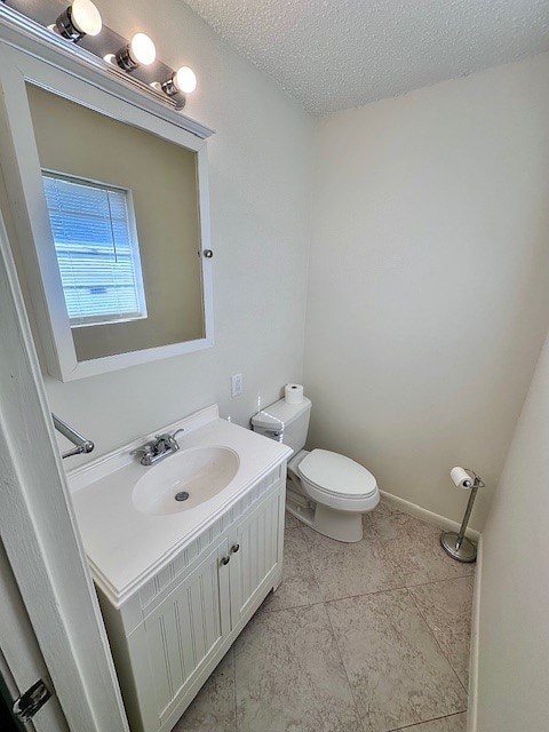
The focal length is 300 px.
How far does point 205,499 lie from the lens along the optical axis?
113cm

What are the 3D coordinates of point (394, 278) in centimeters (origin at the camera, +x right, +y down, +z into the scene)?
(68, -49, 168)

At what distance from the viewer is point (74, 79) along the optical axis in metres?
0.79

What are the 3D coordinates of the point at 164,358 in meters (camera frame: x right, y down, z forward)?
(-0.44, -0.03, 1.19)

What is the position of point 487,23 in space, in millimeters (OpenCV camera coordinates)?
(759, -1219, 1059)

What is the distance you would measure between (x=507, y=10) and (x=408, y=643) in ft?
7.92

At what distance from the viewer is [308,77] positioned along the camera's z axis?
136 cm

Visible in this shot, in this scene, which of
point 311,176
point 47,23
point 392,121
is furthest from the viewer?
point 311,176

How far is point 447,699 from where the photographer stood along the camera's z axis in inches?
43.9

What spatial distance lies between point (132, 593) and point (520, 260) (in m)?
1.89

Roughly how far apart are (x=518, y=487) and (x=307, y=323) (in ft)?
4.57

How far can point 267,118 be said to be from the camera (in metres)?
1.40

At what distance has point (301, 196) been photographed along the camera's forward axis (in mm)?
1740

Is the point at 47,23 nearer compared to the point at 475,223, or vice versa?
the point at 47,23

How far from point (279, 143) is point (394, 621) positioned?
235cm

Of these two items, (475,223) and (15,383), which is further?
(475,223)

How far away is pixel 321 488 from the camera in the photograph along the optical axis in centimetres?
163

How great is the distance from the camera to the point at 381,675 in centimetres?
117

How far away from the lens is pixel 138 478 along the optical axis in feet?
3.46

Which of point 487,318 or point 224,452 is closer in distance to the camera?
point 224,452

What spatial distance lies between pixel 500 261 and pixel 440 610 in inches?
65.8

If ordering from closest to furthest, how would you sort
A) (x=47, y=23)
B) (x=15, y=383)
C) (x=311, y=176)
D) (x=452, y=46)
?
1. (x=15, y=383)
2. (x=47, y=23)
3. (x=452, y=46)
4. (x=311, y=176)

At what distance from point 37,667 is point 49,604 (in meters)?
0.10
